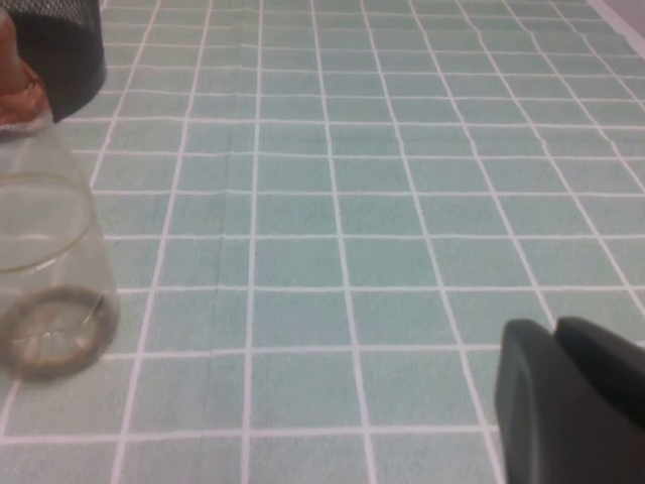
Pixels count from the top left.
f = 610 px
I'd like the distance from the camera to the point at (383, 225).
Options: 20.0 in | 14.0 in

14.0 in

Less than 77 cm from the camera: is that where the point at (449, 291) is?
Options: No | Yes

Yes

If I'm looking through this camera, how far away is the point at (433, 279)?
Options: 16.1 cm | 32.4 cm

32.4 cm

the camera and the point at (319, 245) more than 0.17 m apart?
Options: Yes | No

Yes

